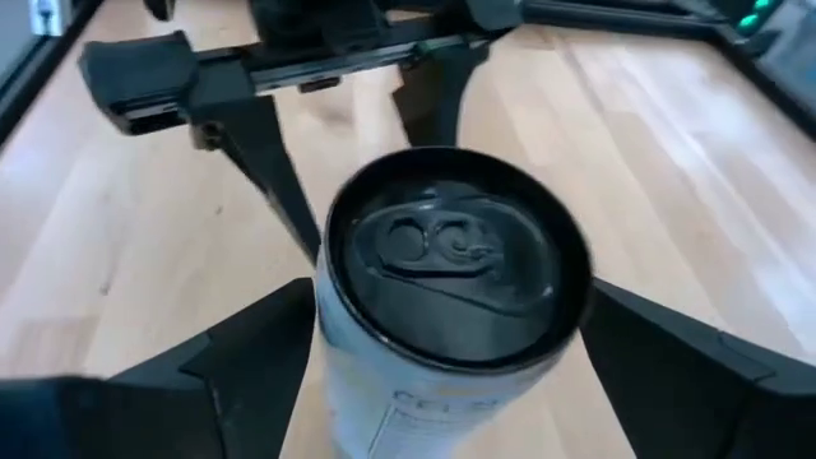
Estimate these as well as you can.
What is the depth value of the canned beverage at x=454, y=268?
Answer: about 3.6 inches
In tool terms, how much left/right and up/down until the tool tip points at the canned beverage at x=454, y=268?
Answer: right: 0.0 inches / up: 0.6 inches
